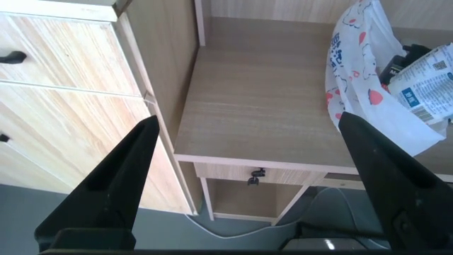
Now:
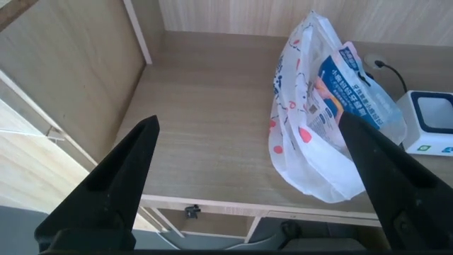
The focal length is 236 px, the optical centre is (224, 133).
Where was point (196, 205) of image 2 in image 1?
[262, 169]
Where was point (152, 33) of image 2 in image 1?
[206, 17]
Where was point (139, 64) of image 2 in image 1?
[194, 45]
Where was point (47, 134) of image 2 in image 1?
[144, 96]
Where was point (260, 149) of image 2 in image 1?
[317, 119]
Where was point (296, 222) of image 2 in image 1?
[321, 206]
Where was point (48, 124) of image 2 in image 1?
[145, 87]
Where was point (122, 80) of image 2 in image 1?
[185, 58]
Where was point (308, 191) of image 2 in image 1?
hidden
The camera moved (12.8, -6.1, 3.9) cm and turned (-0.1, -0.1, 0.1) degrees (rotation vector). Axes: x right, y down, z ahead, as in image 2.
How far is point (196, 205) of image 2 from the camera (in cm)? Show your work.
In image 1: (262, 169)
Lens distortion: small
Corrected for the turn = (262, 169) rotated by (0.1, 0.1, -0.1) degrees = (262, 169)
Disparity in x = 262 - 196 = 66 px
Pixels from centre = 262 - 224 = 38 px
Depth = (focal length * move right - pixels from centre * move ahead) / disparity = (236 * 12.8 - 38 * 3.9) / 66 = (3020.8 - 148.2) / 66 = 2872.6 / 66 = 43.5 cm
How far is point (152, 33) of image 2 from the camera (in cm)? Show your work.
In image 1: (206, 17)
Lens distortion: small
Corrected for the turn = (206, 17) rotated by (0.1, 0.1, -0.1) degrees = (206, 17)
Disparity in x = 206 - 152 = 54 px
Pixels from centre = 206 - 224 = -18 px
Depth = (focal length * move right - pixels from centre * move ahead) / disparity = (236 * 12.8 - (-18) * 3.9) / 54 = (3020.8 - (-70.2)) / 54 = 3091 / 54 = 57.2 cm
